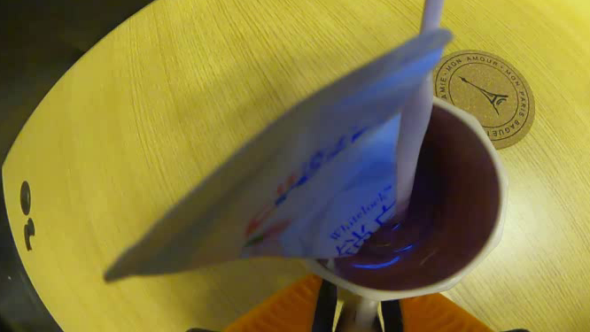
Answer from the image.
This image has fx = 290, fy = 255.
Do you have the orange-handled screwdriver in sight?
Nope.
Where along the depth axis is the point at [420, 301], counting from the camera? [cm]
9.9
Find the pale wood-grain counter and give the pixel.
[194, 88]
Where in the image can you see the tower emblem?
[489, 95]
what is distance of the point at [213, 28] to the camera
[cm]
25.1
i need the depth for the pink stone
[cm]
Not in frame.
